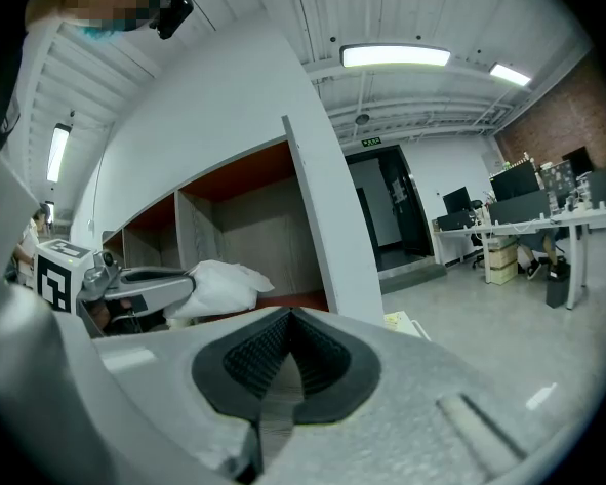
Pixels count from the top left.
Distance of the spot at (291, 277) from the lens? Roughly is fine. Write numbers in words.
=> thirty-four centimetres
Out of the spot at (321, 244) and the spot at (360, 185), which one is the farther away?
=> the spot at (360, 185)
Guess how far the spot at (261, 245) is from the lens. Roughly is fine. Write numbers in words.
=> thirty-five centimetres
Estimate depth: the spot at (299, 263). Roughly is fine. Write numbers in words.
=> thirty-three centimetres
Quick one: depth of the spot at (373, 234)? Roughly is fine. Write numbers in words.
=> two hundred ninety-five centimetres
